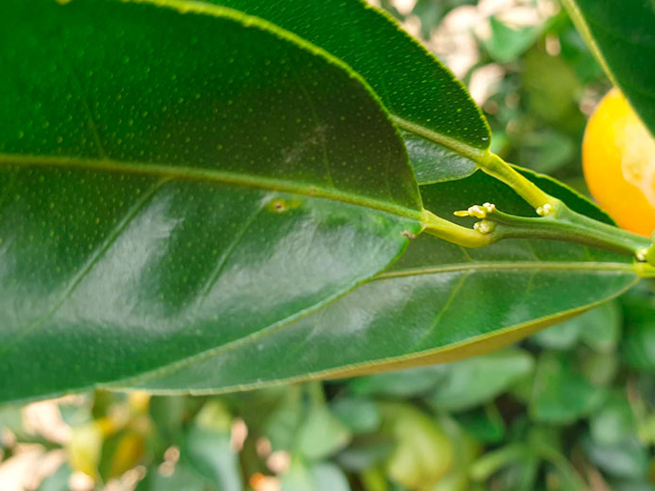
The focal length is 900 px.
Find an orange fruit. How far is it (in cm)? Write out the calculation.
Position in the image: (629, 169)
Edges: (601, 100), (654, 228)
Span in pixels = sqrt((654 - 601)^2 + (228 - 100)^2) = 139 px
Real span ≈ 3.3 cm
Distance from the camera = focal length * real span / span in pixels = 900 * 3.3 / 139 = 21.4 cm
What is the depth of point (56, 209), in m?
0.138
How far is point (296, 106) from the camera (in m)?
0.145
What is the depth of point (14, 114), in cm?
13.1
